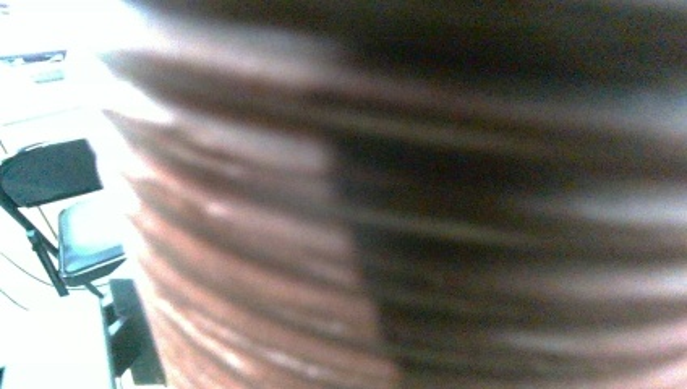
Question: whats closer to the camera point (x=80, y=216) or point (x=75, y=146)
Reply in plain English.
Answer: Point (x=75, y=146) is closest.

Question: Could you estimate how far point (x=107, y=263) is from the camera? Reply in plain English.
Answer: 91.9cm or so.

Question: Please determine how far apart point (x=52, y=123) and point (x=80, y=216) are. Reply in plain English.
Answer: Estimated: 38.3cm.

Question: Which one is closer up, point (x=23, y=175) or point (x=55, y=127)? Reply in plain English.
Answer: Pretty sure it's point (x=23, y=175).

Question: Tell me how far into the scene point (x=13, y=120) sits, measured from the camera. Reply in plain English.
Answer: It's about 111.0cm away.

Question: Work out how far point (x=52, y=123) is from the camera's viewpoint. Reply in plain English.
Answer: The camera is 120.0cm from point (x=52, y=123).

